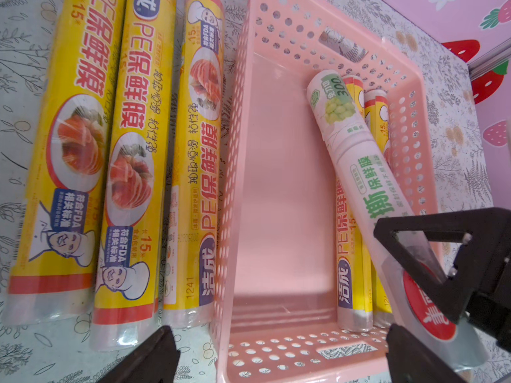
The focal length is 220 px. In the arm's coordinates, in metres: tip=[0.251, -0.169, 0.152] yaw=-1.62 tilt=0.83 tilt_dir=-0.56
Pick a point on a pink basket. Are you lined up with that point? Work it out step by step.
Pink basket: pixel (273, 326)
Going straight down, the gripper lands at: (217, 295)
Error right in the image ~ 0.059 m
Error up in the image ~ -0.032 m
Image right, in the arm's axes = (cos(yaw), sin(yaw)) = (cos(-1.62), sin(-1.62)) = (-0.049, -0.999)
Image up, in the arm's axes = (-sin(yaw), cos(yaw)) = (0.999, -0.049)
Move = error right * image right + error up * image up = 0.059 * (-0.049, -0.999) + (-0.032) * (0.999, -0.049) = (-0.035, -0.057) m
Target = tip + move = (0.251, -0.169) + (-0.035, -0.057) = (0.216, -0.226) m
Distance to move = sqrt((-0.035)**2 + (-0.057)**2) = 0.067 m
Lined up (within 0.02 m)? 0.067 >= 0.02, so no
